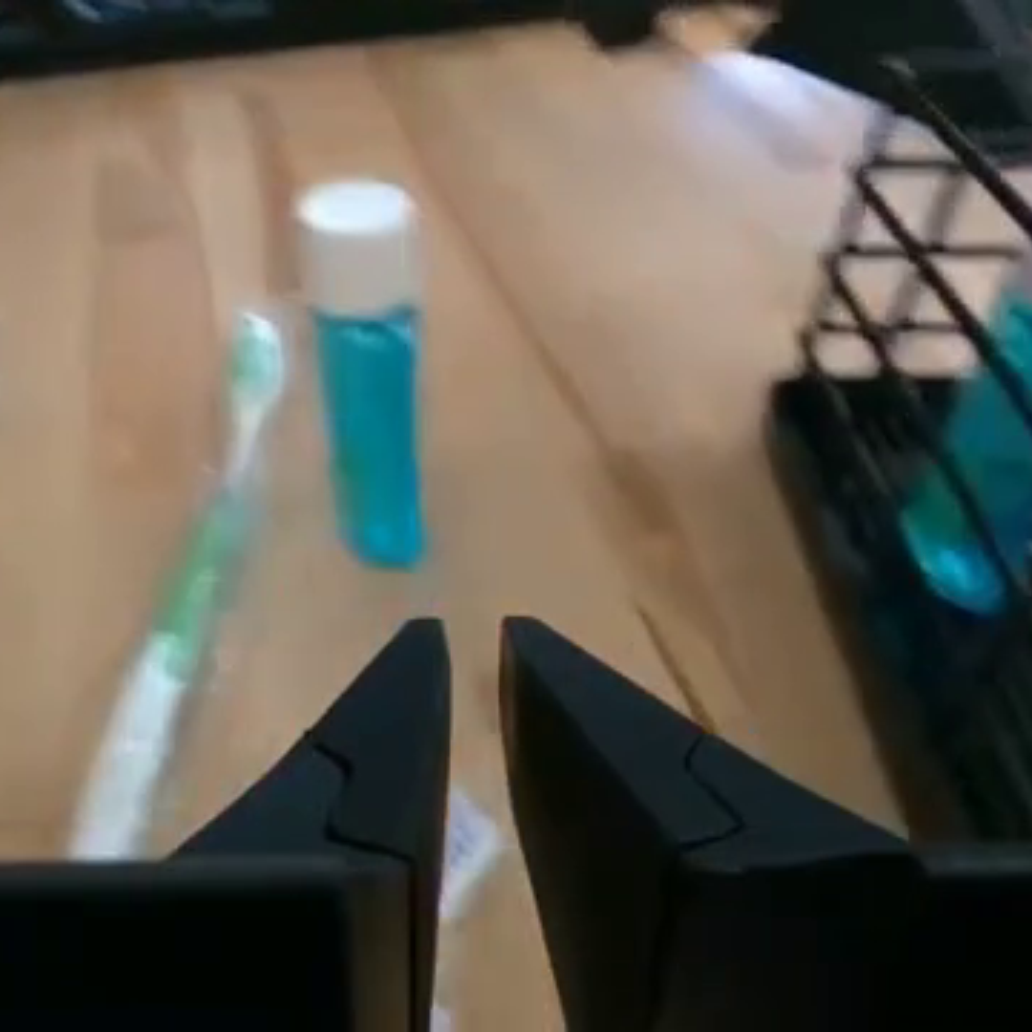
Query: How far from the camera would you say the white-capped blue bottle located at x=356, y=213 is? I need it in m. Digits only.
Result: 0.18
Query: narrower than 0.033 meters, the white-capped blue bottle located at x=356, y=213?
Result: Yes
